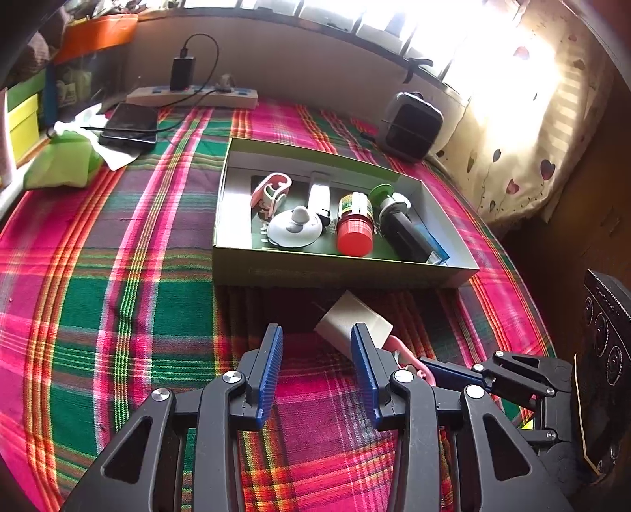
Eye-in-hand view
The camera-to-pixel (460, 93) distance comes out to 48.9 centimetres.
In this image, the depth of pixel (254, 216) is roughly 19.3 centimetres.
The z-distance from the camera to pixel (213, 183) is 20.6 centimetres.
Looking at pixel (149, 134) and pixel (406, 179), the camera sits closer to pixel (149, 134).
